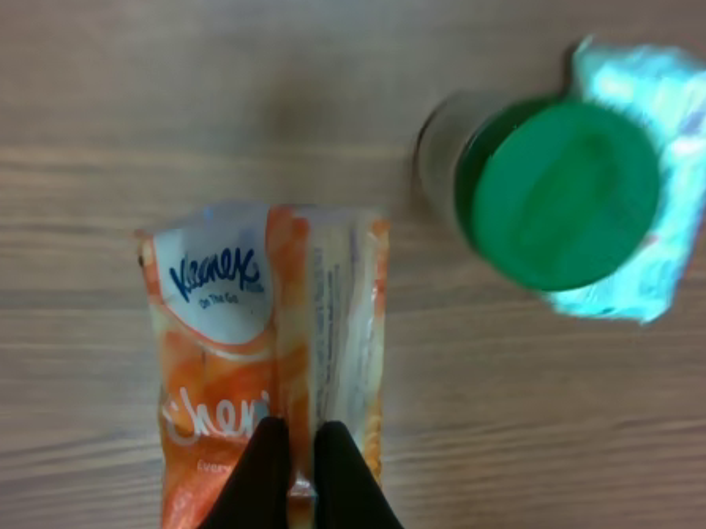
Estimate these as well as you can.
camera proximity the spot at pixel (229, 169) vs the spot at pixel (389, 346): spot at pixel (229, 169)
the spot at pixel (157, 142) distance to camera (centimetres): 23.1
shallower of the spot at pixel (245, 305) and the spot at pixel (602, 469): spot at pixel (245, 305)
